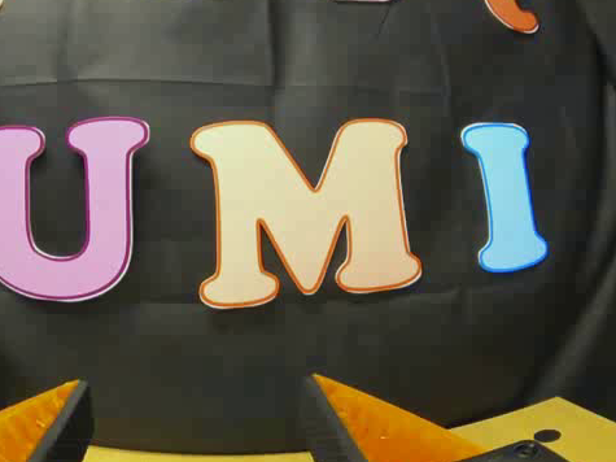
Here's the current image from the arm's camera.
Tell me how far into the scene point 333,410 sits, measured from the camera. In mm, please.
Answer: Maybe 126 mm.
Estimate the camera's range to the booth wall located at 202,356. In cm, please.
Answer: It's about 57 cm away.
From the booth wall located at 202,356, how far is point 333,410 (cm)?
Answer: Looks like 50 cm.
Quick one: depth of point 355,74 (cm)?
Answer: 64 cm from the camera.
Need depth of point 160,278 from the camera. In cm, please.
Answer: I'd say 55 cm.
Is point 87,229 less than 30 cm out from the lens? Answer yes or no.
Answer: no
